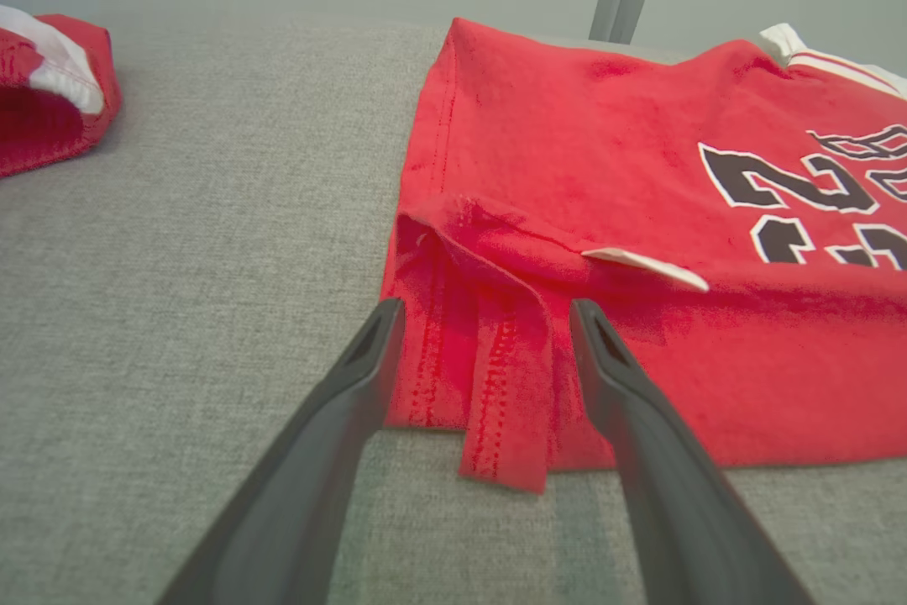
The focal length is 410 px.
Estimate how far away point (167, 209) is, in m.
0.151
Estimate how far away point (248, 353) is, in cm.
12.0
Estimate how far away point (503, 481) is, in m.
0.105
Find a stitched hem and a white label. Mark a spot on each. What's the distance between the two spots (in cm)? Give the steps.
Stitched hem: pixel (493, 403), depth ≈ 11.3 cm
White label: pixel (644, 263), depth ≈ 12.9 cm
Difference in the image plane ≈ 6.3 cm
Depth difference = 12.9 - 11.3 = 1.6 cm
Distance = √(difference in the image plane² + depth difference²) = √(6.3² + 1.6²) = 6.5 cm
